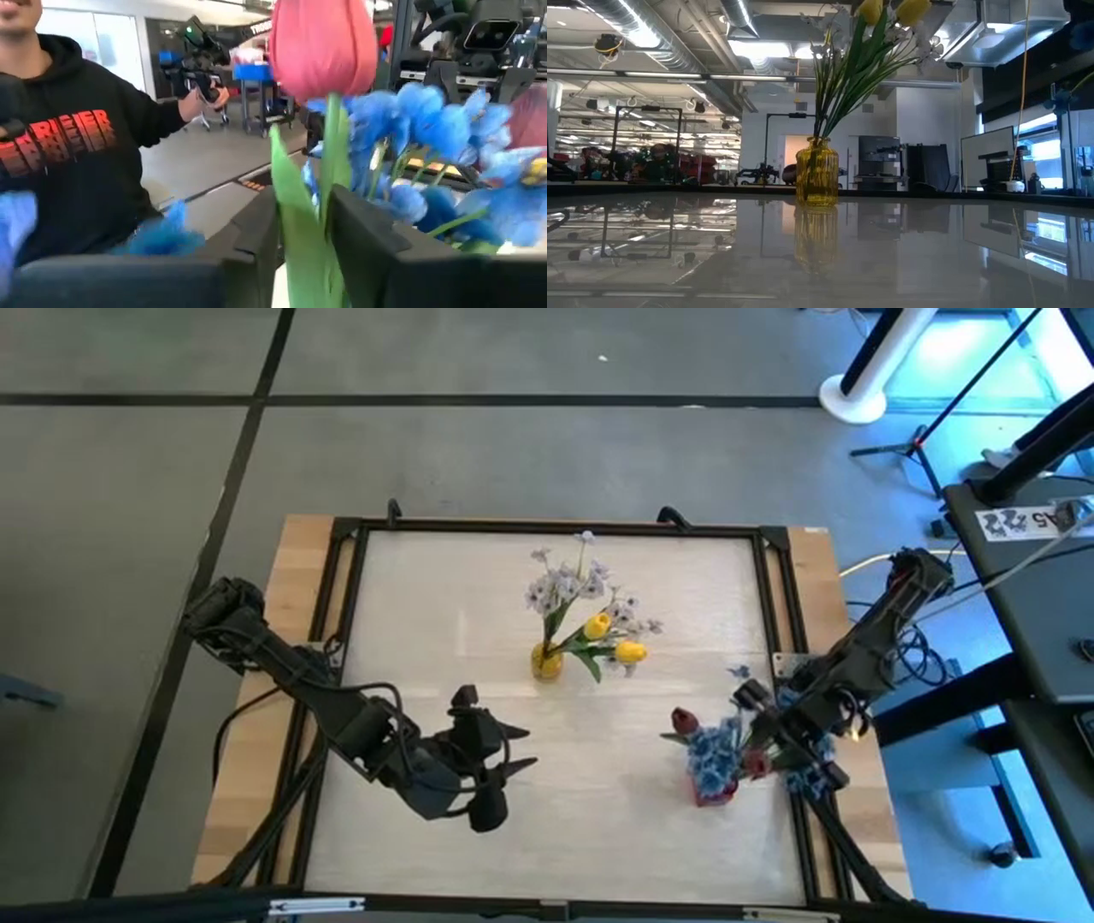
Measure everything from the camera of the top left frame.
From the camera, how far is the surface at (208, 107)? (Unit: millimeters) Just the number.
815
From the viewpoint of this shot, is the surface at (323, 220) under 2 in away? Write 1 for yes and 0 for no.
0
